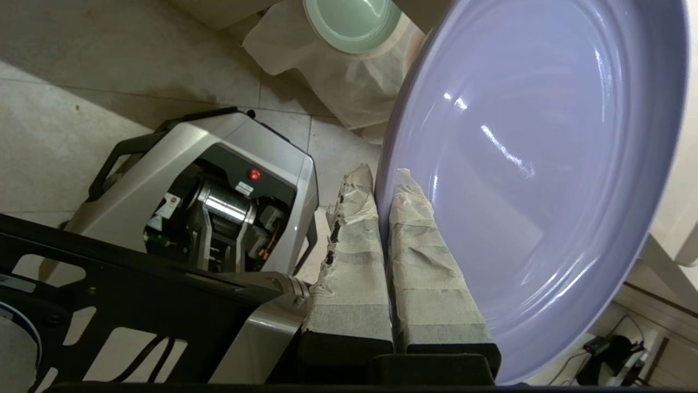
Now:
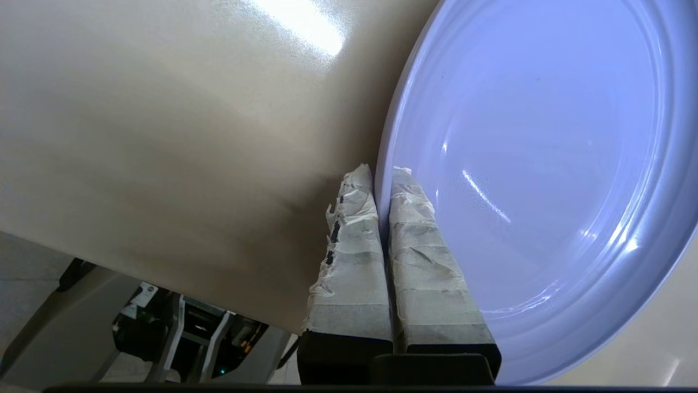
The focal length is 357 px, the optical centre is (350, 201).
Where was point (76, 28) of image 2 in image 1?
out of view
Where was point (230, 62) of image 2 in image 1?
out of view
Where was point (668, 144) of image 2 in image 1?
out of view
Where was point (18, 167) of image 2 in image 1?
out of view
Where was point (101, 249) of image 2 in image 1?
out of view
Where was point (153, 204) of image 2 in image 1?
out of view
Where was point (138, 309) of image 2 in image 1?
[161, 222]
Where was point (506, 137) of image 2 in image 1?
out of view
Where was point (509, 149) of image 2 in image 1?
out of view
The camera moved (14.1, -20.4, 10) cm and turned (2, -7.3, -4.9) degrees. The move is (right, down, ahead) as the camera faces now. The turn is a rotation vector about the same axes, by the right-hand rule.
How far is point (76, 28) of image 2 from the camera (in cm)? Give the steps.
Same point in image 1: out of view, so can't triangulate
Estimated depth ≈ 9.4 cm
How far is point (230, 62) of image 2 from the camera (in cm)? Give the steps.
Same point in image 1: out of view, so can't triangulate
Estimated depth ≈ 10.9 cm
